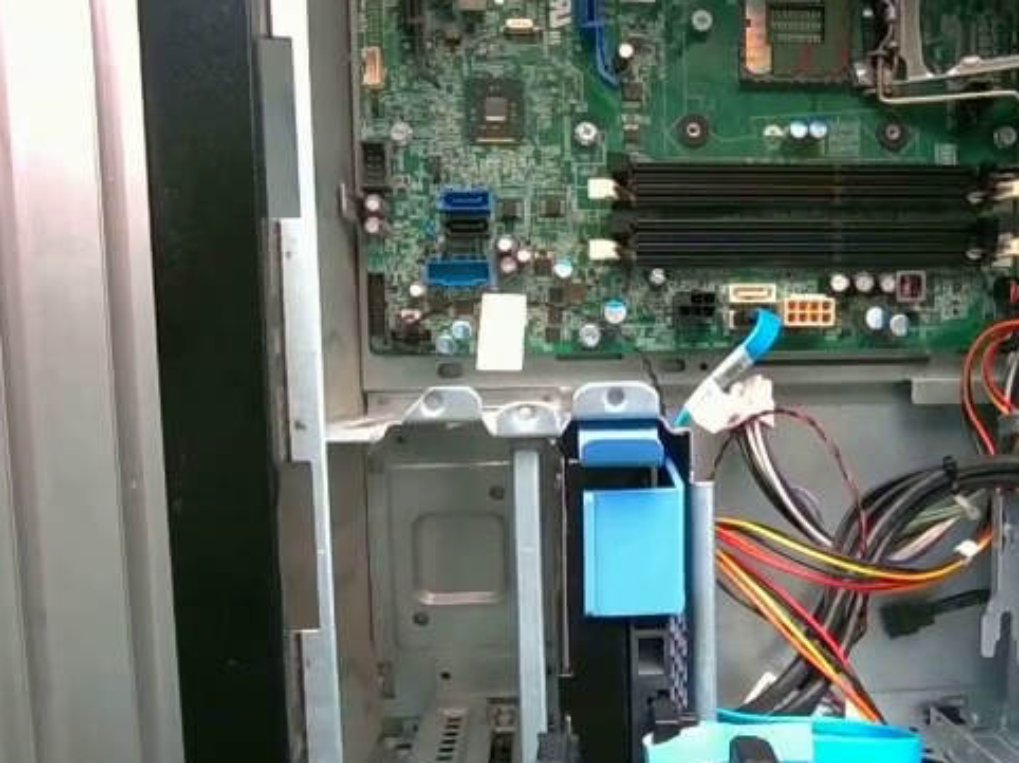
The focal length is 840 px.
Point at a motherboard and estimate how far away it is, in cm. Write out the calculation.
Position in the image: (626, 132)
Endpoints: (360, 143), (1017, 143)
Span in pixels = 1017 - 360 = 657 px
Physical span ≈ 24.1 cm
Depth = focal length · physical span / span in pixels = 840 · 24.1 / 657 = 30.8 cm
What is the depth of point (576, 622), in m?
0.175
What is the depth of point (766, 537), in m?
0.266
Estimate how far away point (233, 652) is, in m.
0.150
